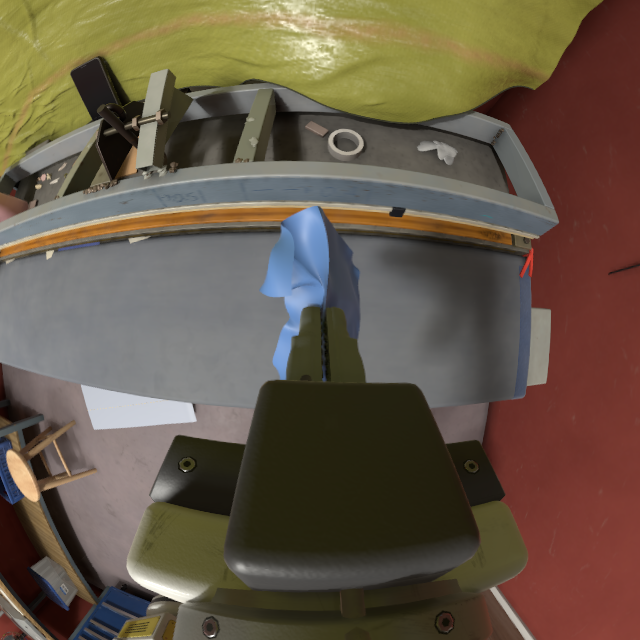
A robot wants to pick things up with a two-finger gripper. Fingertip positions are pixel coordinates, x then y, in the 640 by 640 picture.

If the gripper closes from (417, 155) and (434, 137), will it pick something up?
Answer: No

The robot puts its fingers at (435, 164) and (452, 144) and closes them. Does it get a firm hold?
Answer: Yes

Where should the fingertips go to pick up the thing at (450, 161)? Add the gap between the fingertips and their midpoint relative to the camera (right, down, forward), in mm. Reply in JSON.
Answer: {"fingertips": [[439, 165], [440, 140]], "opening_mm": 55, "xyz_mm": [190, -264, 351]}

